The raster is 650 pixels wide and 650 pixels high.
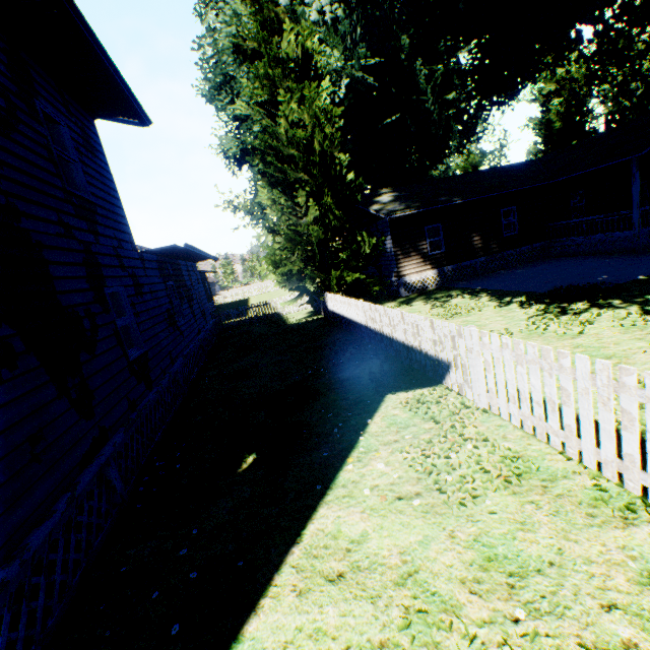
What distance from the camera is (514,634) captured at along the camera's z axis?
101 inches

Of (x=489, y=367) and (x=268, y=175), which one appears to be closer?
(x=489, y=367)

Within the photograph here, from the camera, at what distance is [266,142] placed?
14.5 meters

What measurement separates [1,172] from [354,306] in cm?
922

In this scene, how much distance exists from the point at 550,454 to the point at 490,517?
56.3 inches

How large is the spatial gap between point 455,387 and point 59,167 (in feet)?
28.3

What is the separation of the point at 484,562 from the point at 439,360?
3975 millimetres

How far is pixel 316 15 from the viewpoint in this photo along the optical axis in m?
11.1

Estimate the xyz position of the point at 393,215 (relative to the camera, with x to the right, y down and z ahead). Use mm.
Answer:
(3490, -5559, 16547)

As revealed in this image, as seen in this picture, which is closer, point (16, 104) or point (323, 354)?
point (16, 104)

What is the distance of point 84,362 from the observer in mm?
5234

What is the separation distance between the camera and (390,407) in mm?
6516

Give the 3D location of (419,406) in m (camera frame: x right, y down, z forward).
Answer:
(1.83, 1.58, 6.26)

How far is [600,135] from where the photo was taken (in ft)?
64.8

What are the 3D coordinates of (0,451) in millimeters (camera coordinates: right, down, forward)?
(-3329, 1297, 3334)

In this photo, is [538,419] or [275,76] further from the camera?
[275,76]

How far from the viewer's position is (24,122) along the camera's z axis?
5.38 m

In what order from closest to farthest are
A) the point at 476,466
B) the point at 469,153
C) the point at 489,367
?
the point at 476,466
the point at 489,367
the point at 469,153

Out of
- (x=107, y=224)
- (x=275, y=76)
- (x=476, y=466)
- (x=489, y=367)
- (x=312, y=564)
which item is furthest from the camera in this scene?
(x=275, y=76)

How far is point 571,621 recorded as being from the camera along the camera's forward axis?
2566mm

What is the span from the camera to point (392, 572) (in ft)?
10.7

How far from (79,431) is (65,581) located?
1817mm

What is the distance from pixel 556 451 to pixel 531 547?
5.43 ft
